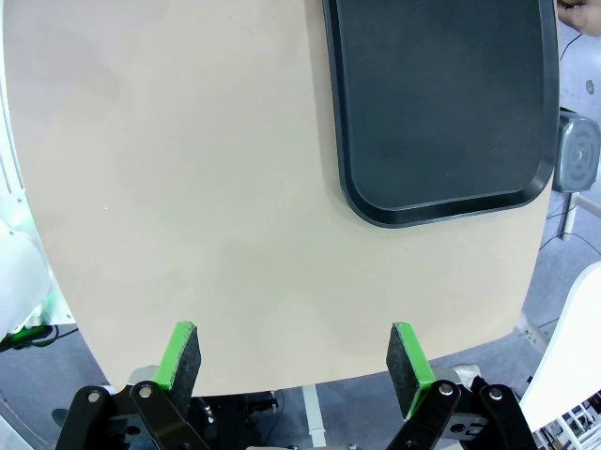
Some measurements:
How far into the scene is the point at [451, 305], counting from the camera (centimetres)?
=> 39 centimetres from the camera.
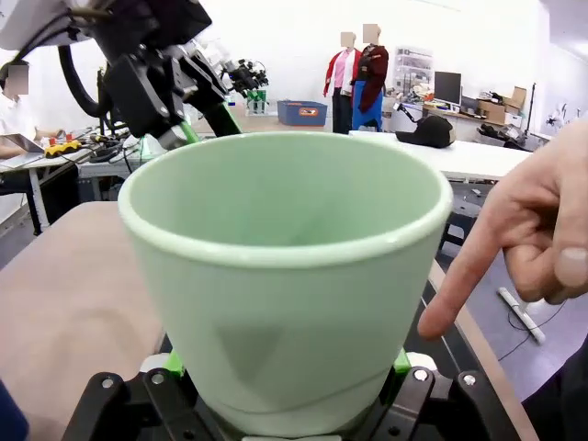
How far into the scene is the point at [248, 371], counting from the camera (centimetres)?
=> 7 centimetres from the camera.
